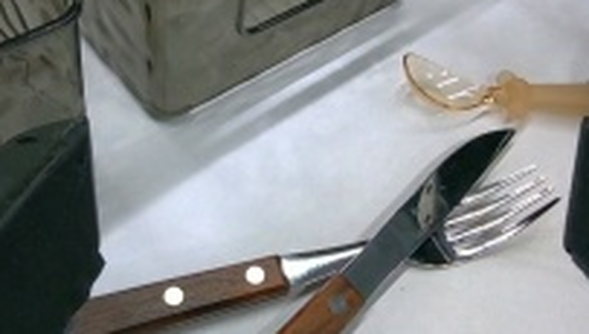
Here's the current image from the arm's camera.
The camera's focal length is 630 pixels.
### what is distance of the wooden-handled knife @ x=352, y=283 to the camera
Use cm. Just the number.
21.3

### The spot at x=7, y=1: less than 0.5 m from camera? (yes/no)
Yes.

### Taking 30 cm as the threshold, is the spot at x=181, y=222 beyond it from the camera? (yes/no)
No.

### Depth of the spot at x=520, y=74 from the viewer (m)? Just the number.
0.297

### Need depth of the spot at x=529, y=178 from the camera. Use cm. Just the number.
26.0

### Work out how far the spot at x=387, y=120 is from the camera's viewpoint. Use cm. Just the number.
26.6

